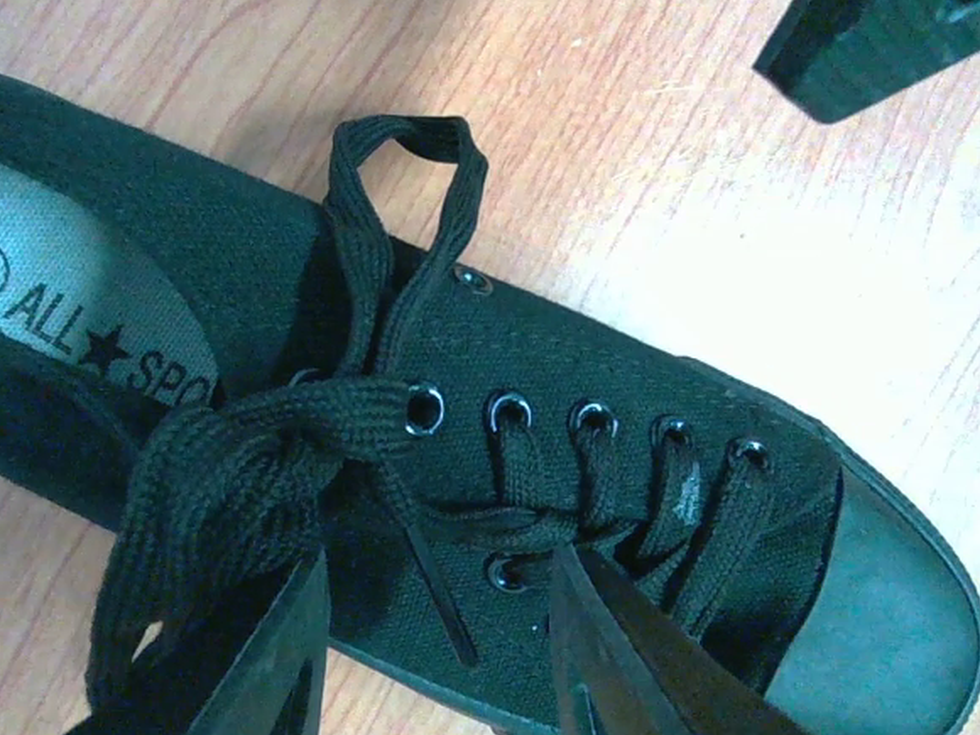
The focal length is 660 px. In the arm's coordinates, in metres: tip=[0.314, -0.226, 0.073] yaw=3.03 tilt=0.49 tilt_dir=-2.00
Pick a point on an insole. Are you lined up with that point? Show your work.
Insole: at (0, 250)
Going straight down, the gripper lands at: (424, 555)
Offset right in the image ≈ -0.078 m
Offset up in the image ≈ 0.054 m
Image right, in the arm's axes = (cos(yaw), sin(yaw)) = (cos(3.03), sin(3.03)) = (-0.994, 0.111)
Image up, in the arm's axes = (-sin(yaw), cos(yaw)) = (-0.111, -0.994)
Move = offset right · image right + offset up · image up = -0.078 · (-0.994, 0.111) + 0.054 · (-0.111, -0.994) = (0.072, -0.062) m
Target = tip + move = (0.314, -0.226) + (0.072, -0.062) = (0.386, -0.288) m
Distance to move = √(0.072² + (-0.062)²) = 0.095 m
Lined up (within 0.02 m)? 0.095 ≥ 0.02, so no
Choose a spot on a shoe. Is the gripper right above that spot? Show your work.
Shoe: at (141, 320)
Going straight down, the gripper lands at: (424, 555)
Offset right in the image ≈ -0.053 m
Offset up in the image ≈ 0.041 m
Image right, in the arm's axes = (cos(yaw), sin(yaw)) = (cos(3.03), sin(3.03)) = (-0.994, 0.111)
Image up, in the arm's axes = (-sin(yaw), cos(yaw)) = (-0.111, -0.994)
Move = offset right · image right + offset up · image up = -0.053 · (-0.994, 0.111) + 0.041 · (-0.111, -0.994) = (0.048, -0.047) m
Target = tip + move = (0.314, -0.226) + (0.048, -0.047) = (0.362, -0.273) m
Distance to move = √(0.048² + (-0.047)²) = 0.067 m
Lined up (within 0.02 m)? 0.067 ≥ 0.02, so no
